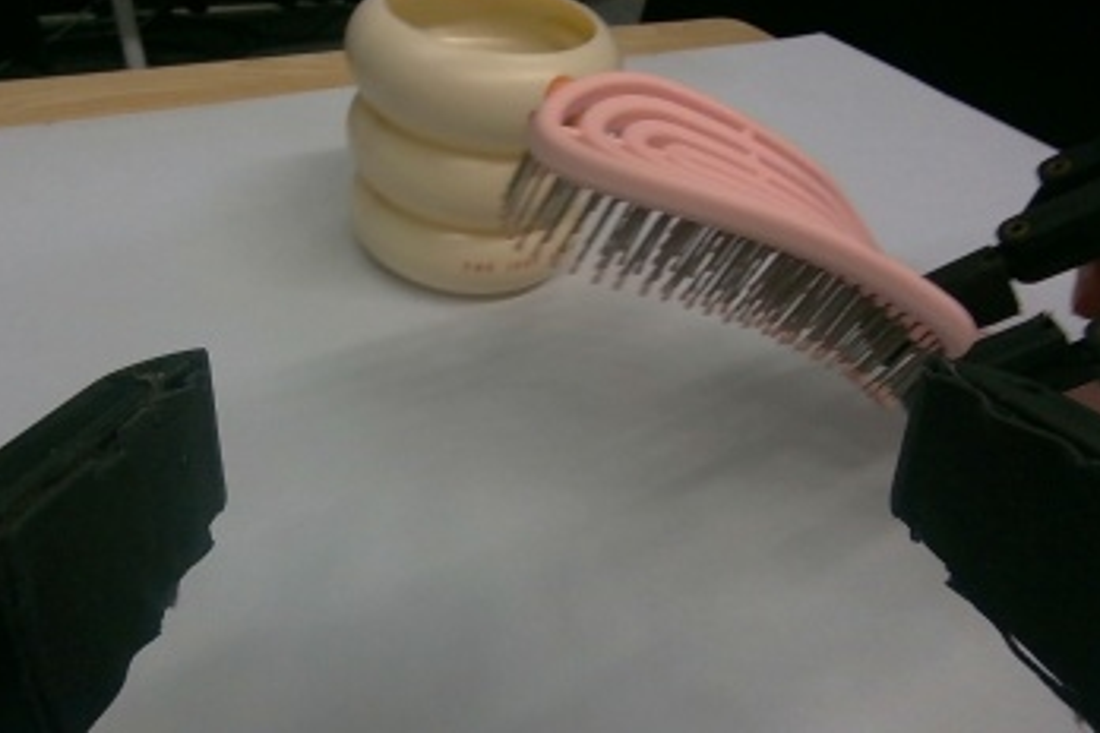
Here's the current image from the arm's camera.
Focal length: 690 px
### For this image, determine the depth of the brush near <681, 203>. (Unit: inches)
around 5.2 inches

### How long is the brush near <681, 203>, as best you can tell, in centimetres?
around 10.6 centimetres

